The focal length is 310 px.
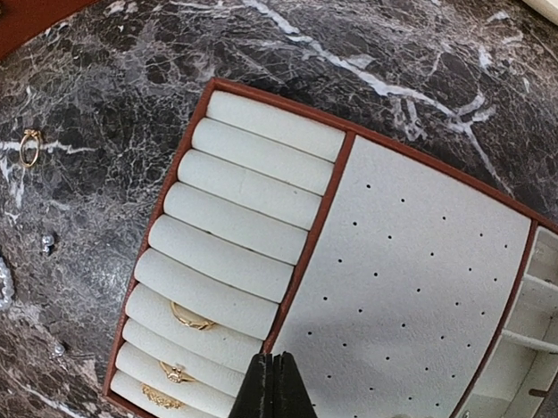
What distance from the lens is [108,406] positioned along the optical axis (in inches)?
5.24

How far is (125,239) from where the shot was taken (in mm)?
137

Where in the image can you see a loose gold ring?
[29, 148]

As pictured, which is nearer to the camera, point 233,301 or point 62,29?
point 233,301

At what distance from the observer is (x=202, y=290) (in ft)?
0.35

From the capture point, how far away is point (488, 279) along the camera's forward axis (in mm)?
102

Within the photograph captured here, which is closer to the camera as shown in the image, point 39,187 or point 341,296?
point 341,296

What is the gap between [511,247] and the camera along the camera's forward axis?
102 mm

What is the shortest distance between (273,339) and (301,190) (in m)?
0.06

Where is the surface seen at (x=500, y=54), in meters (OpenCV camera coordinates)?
(0.127, -0.088, 0.128)

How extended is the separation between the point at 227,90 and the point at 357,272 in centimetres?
8.6

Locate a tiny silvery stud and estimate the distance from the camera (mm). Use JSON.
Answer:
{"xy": [47, 241], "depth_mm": 136}

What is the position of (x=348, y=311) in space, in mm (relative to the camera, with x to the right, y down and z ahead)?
(25, 37, 105)

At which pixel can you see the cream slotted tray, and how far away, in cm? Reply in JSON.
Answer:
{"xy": [413, 264], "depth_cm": 10.4}

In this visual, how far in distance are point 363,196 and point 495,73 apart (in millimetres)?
115

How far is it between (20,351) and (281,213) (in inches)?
8.00

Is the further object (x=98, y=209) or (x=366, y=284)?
(x=98, y=209)

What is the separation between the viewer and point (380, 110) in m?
0.13

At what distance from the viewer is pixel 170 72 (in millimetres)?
141

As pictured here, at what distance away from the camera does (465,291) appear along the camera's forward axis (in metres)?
0.10
